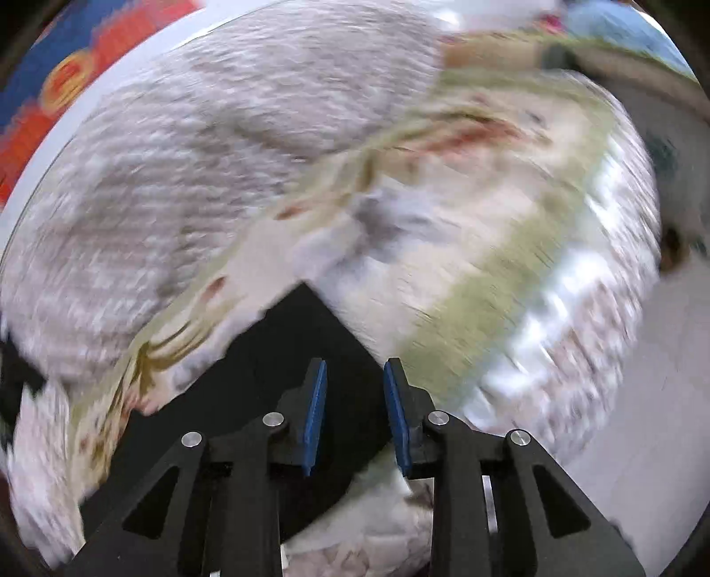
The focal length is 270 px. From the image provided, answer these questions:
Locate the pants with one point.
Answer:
(249, 400)

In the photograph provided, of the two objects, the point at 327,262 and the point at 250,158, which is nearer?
the point at 327,262

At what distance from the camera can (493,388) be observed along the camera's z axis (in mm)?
159

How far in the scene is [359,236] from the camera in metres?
0.301

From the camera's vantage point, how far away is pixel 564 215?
0.199 meters

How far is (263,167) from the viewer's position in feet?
1.653

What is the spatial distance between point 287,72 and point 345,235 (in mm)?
437

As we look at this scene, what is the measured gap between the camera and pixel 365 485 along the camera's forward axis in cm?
15.7

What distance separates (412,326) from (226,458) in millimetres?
157

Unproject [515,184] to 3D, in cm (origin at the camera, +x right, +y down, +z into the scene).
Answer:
(18.0, -12.6, 24.5)

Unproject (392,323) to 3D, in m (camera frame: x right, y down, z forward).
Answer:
(0.030, 0.020, 0.206)

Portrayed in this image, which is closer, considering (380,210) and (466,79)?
(380,210)

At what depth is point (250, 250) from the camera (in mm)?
415

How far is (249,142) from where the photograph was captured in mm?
456

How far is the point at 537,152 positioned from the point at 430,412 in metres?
0.363

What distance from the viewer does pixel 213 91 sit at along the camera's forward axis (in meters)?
0.360

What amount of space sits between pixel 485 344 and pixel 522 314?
40 millimetres

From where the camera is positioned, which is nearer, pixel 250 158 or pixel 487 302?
pixel 487 302
